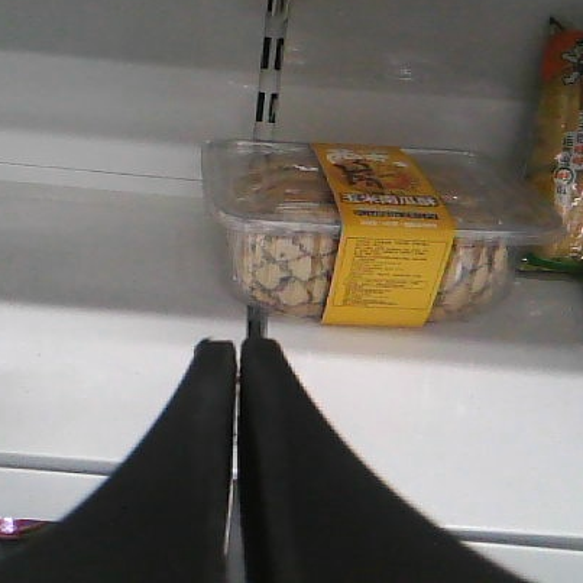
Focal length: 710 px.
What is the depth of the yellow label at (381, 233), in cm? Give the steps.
True size ~ 6.9 cm
Opposite edges: (341, 236), (454, 229)
Size in pixels = sqrt((454 - 341)**2 + (236 - 229)**2) = 113 px
Depth = focal length * true size / size in pixels = 710 * 6.9 / 113 = 43.4 cm
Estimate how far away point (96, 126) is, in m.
0.65
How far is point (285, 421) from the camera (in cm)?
8.8
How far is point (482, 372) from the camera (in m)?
0.45
